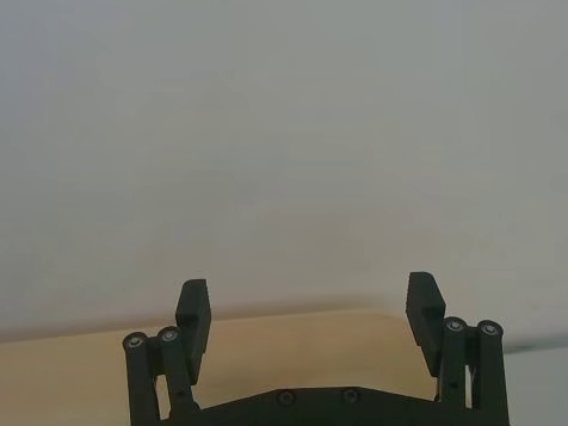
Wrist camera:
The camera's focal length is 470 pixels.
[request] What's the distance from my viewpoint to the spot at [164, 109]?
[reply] 9.2 in.
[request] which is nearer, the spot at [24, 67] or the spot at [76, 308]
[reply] The spot at [24, 67].
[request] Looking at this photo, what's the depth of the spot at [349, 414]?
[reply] 4.3 in.
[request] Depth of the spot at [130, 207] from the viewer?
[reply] 10.7 in.
